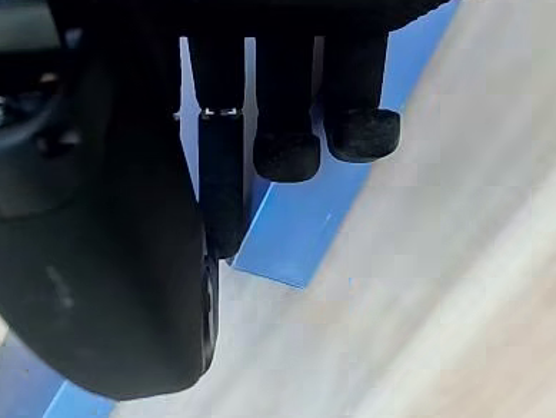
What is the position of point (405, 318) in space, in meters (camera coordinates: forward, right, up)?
(0.129, 0.037, -0.031)

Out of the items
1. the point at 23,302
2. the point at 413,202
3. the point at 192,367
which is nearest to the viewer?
the point at 23,302

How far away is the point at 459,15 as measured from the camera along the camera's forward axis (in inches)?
4.71

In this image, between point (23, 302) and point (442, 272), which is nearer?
point (23, 302)

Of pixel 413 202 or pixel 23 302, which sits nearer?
pixel 23 302

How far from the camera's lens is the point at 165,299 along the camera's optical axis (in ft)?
0.245

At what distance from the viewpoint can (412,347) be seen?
12.8 cm

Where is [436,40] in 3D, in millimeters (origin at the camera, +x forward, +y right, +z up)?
(124, 47, 49)

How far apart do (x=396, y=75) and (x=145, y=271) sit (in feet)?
0.321

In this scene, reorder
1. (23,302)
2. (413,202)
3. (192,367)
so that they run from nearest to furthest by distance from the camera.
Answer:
(23,302) → (192,367) → (413,202)

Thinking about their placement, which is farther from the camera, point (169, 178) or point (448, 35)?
point (448, 35)

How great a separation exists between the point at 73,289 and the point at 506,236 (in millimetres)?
101

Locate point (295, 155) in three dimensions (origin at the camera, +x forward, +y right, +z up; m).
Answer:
(0.113, 0.005, 0.014)

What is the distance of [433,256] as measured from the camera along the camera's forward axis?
4.94 inches

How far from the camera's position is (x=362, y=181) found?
137 millimetres

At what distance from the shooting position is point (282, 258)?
0.469 ft

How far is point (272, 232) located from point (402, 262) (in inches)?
1.57

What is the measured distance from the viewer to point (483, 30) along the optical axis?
11.5cm

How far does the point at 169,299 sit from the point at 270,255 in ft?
0.222

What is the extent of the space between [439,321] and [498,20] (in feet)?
0.272

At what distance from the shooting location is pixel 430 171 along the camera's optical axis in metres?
0.125

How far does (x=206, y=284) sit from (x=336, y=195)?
0.191 feet

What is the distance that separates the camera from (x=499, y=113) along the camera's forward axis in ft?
0.370
